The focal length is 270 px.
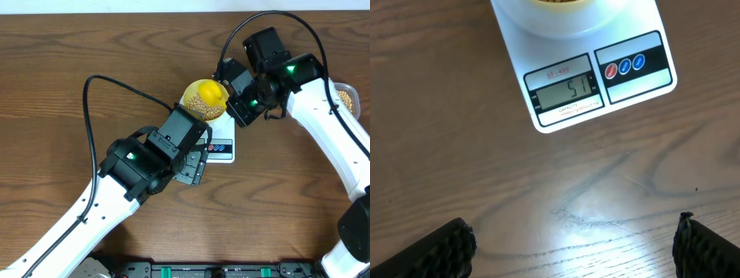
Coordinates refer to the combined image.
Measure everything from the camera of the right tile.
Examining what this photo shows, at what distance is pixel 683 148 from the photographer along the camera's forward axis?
28.2 centimetres

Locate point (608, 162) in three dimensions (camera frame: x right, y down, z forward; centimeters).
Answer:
(5.7, 2.5, 28.7)

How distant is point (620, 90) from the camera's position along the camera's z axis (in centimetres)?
26.8

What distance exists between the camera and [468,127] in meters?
0.296

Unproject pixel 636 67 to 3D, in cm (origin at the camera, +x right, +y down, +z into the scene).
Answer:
(8.1, -7.1, 26.4)

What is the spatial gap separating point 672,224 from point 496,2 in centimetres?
28.8

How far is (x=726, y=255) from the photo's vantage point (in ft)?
0.216

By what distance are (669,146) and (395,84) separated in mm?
297

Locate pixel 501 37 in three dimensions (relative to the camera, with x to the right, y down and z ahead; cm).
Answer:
(-5.5, -10.6, 29.1)

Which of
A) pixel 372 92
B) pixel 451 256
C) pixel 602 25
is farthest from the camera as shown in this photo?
pixel 372 92

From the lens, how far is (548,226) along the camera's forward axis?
0.293m

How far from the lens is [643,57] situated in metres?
0.263

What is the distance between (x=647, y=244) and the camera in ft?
0.941

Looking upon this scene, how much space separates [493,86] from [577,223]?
171 mm

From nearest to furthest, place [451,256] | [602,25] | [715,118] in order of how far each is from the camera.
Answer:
[451,256] → [602,25] → [715,118]

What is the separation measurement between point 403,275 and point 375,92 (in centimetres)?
29.3

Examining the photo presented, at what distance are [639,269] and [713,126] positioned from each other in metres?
0.173

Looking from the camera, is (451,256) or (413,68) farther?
(413,68)

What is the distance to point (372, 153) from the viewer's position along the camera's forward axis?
0.994ft

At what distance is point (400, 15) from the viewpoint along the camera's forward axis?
0.976 ft

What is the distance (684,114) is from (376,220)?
1.142ft

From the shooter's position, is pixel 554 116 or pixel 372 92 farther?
pixel 372 92

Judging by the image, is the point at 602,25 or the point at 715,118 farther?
the point at 715,118
